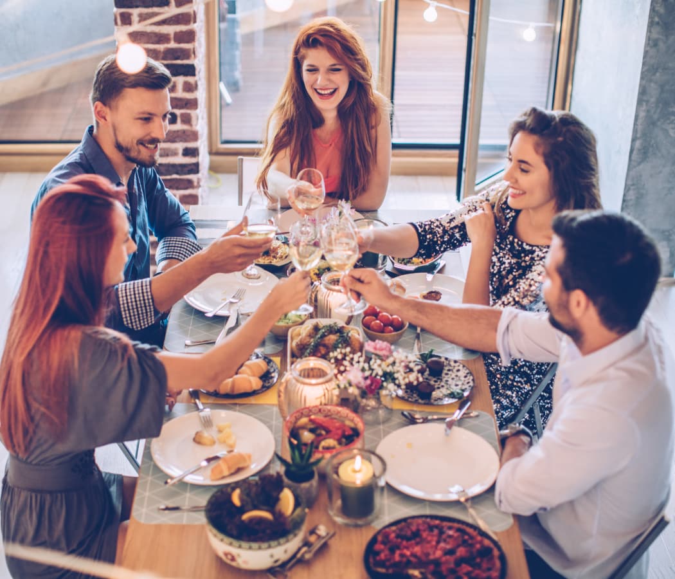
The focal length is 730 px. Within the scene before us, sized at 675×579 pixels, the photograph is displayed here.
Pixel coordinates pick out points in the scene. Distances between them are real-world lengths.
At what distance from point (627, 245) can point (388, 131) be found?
1.81m

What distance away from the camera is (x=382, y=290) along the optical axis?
1778 millimetres

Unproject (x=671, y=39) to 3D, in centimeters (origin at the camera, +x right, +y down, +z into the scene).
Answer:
(166, -124, 364)

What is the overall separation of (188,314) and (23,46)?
4107 millimetres

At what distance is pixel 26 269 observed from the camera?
138 cm

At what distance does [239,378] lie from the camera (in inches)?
64.3

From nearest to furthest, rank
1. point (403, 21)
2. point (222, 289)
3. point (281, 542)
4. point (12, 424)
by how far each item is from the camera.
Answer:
point (281, 542), point (12, 424), point (222, 289), point (403, 21)

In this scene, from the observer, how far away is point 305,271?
1.62m

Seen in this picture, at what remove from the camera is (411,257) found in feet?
7.50

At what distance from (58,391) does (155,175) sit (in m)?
1.35

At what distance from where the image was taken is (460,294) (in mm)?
2148

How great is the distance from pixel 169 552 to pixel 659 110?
3468 mm

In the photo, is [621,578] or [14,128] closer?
[621,578]

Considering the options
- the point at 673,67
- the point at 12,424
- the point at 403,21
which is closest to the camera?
the point at 12,424

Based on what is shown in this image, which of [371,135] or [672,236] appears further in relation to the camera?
[672,236]

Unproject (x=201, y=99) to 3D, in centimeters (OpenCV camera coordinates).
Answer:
(-77, -108, 416)

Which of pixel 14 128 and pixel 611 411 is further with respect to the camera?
pixel 14 128

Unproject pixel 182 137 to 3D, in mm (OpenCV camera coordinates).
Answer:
(-845, -827, 3990)

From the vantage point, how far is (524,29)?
4.59m

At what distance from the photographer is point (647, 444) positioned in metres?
1.29

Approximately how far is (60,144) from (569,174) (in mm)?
4320

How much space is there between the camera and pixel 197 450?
1.47 meters

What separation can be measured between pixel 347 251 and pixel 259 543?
2.30 feet
